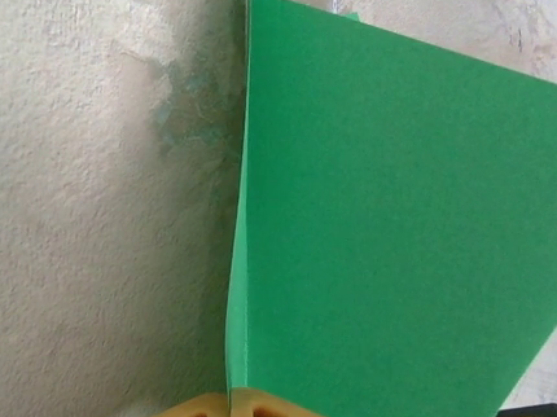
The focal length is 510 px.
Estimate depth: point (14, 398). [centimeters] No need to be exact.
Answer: Approximately 8 centimeters.
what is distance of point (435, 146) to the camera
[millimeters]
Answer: 96 millimeters.
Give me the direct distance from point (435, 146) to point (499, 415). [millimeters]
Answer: About 120 millimeters apart.
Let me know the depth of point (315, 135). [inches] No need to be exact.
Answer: Around 4 inches.
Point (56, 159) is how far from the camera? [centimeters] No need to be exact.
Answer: The depth is 8 centimeters.
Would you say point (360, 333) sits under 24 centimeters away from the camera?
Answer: Yes
